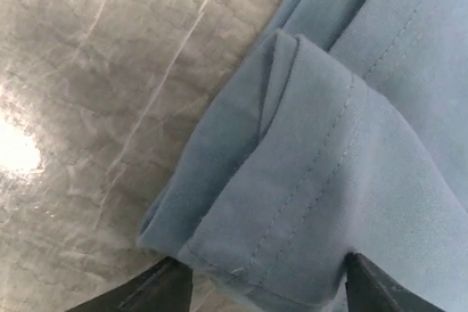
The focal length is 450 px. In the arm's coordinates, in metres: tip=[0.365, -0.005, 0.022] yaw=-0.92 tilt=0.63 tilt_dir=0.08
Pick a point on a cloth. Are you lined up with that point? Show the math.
Cloth: at (435, 113)
Spot straight below the gripper: (267, 260)
Error right in the picture ≈ 0.065 m
Error up in the picture ≈ 0.045 m
Picture right, in the arm's axes = (cos(yaw), sin(yaw)) = (cos(-0.92), sin(-0.92)) = (0.606, -0.796)
Picture up, in the arm's axes = (-sin(yaw), cos(yaw)) = (0.796, 0.606)
Move = error right × picture right + error up × picture up = 0.065 × (0.606, -0.796) + 0.045 × (0.796, 0.606) = (0.075, -0.024) m
Target = tip + move = (0.365, -0.005) + (0.075, -0.024) = (0.440, -0.029) m
Length of the move = √(0.075² + (-0.024)²) = 0.079 m
Lined up (within 0.02 m)? 0.079 ≥ 0.02, so no
